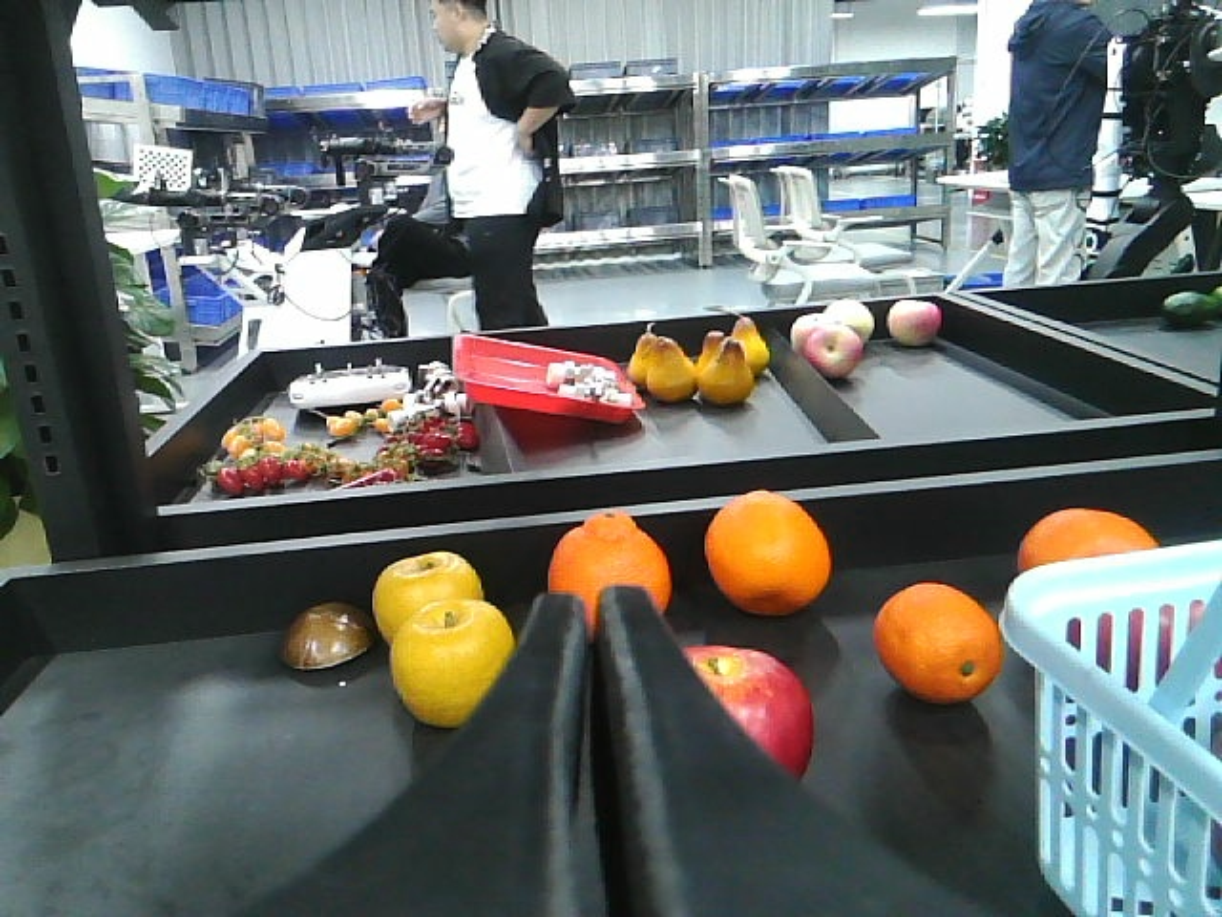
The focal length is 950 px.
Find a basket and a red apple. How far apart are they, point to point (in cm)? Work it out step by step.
Basket: pixel (1117, 631), depth ≈ 46.8 cm
Red apple: pixel (833, 348), depth ≈ 134.1 cm
Gap in the image plane ≈ 22.6 cm
Depth gap = 134.1 − 46.8 = 87.3 cm
Straight-line distance = √(gap in the image plane² + depth gap²) = √(22.6² + 87.3²) = 90.2 cm
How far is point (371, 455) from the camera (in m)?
1.169
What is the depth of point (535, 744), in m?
0.081
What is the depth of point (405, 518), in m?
0.866
